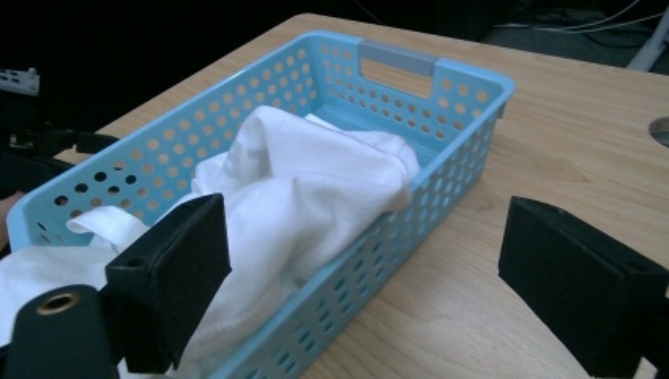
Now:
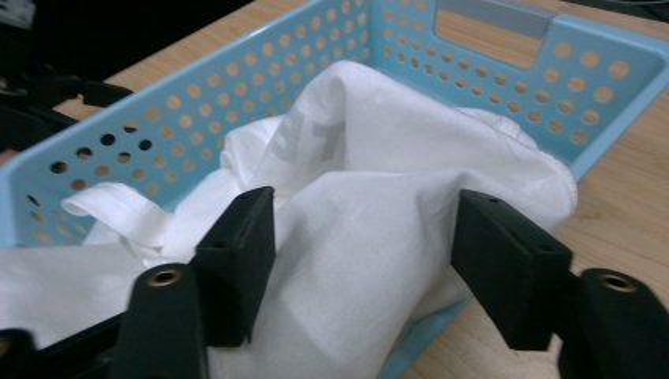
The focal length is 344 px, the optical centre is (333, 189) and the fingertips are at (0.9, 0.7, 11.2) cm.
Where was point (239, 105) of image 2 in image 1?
[207, 143]
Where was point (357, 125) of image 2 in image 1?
[273, 147]
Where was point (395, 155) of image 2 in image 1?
[300, 164]
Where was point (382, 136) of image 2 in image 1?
[290, 152]
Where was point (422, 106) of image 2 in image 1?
[311, 130]
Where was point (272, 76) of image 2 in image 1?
[233, 118]
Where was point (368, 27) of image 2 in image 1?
[312, 74]
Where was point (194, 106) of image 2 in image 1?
[170, 146]
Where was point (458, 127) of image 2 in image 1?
[334, 141]
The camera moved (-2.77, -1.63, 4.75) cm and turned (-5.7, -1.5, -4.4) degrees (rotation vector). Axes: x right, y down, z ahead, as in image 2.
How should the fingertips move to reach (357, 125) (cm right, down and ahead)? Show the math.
In image 1: (273, 147)
Lens distortion: small
Without the rotation = (273, 147) rotated by (5.7, 1.5, 4.4) degrees = (286, 108)
Disparity in x = 286 − 357 = -71 px
Pixels from centre = 286 − 333 = -47 px
Depth = (focal length × move right − pixels from centre × move ahead) ÷ disparity = (344 × (-2.77) − (-47) × 4.75) ÷ (-71) = (-952.88 − (-223.25)) ÷ (-71) = -729.63 ÷ (-71) = 10.3 cm
Right of the camera = (x − centre x) × depth ÷ focal length = (357 − 333) × 10.3 ÷ 344 = 0.7 cm
Down from the camera = (y − centre y) × depth ÷ focal length = (125 − 189) × 10.3 ÷ 344 = -1.9 cm
From the fingertips = (right, down, depth) − fingertips = (0.7, -1.9, 10.3) − (0.9, 0.7, 11.2) = (-0.2, -2.6, -0.9) cm
Would the fingertips close on that exact spot? no
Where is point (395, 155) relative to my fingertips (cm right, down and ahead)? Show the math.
In image 1: (300, 164)
Lens distortion: small
Without the rotation = (300, 164) rotated by (5.7, 1.5, 4.4) degrees = (312, 127)
Disparity in x = 312 − 395 = -83 px
Pixels from centre = 312 − 333 = -21 px
Depth = (focal length × move right − pixels from centre × move ahead) ÷ disparity = (344 × (-2.77) − (-21) × 4.75) ÷ (-83) = (-952.88 − (-99.75)) ÷ (-83) = -853.13 ÷ (-83) = 10.3 cm
Right of the camera = (x − centre x) × depth ÷ focal length = (395 − 333) × 10.3 ÷ 344 = 1.9 cm
Down from the camera = (y − centre y) × depth ÷ focal length = (155 − 189) × 10.3 ÷ 344 = -1.0 cm
From the fingertips = (right, down, depth) − fingertips = (1.9, -1.0, 10.3) − (0.9, 0.7, 11.2) = (1.0, -1.7, -0.9) cm
Would the fingertips close on that exact spot? no
